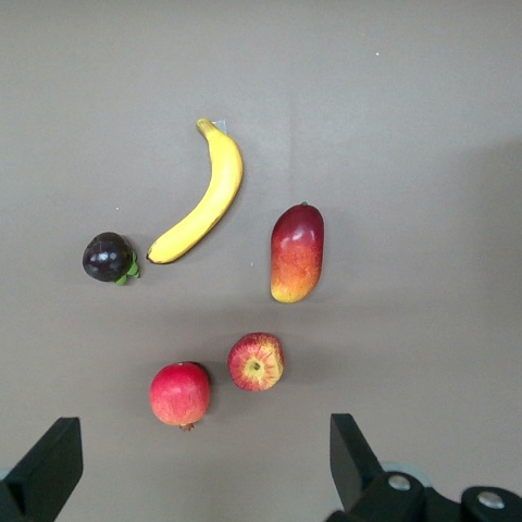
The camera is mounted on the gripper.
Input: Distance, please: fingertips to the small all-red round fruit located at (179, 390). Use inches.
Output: 14.4 in
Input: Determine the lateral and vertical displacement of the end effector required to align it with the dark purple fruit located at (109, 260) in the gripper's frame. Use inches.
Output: left 5.6 in, up 1.5 in
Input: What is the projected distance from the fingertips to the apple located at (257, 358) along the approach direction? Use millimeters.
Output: 334 mm
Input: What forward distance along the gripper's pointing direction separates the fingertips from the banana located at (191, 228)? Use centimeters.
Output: 35.7 cm
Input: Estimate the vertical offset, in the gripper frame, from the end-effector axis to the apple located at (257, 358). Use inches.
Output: down 3.1 in
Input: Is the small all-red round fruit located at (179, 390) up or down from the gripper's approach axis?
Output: down
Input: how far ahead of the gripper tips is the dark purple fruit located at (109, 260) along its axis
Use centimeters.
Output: 35.0 cm
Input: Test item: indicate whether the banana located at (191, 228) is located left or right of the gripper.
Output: left
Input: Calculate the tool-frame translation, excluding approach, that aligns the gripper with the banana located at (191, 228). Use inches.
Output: left 1.7 in, up 3.0 in
